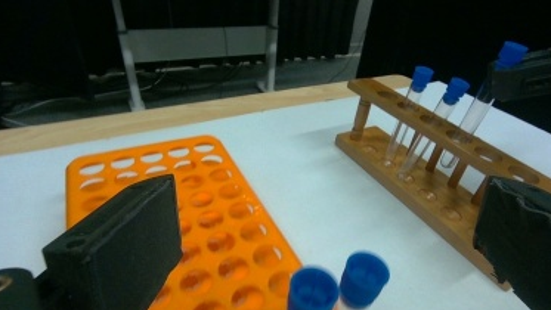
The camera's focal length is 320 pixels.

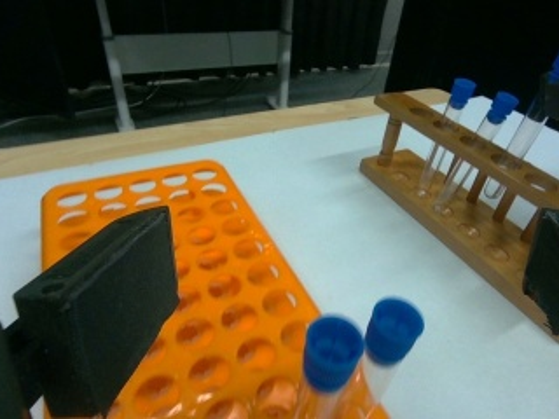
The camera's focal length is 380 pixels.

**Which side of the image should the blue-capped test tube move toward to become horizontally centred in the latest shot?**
Left.

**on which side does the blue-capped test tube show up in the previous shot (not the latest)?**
Right.

